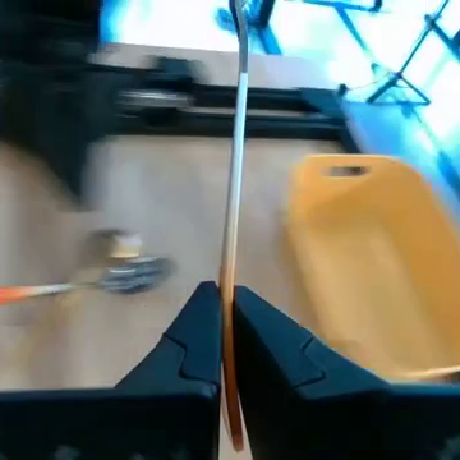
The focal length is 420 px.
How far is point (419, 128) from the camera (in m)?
2.060
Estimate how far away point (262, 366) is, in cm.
7.2
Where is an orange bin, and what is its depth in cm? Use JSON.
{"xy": [391, 267], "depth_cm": 40.8}
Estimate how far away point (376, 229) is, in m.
0.426
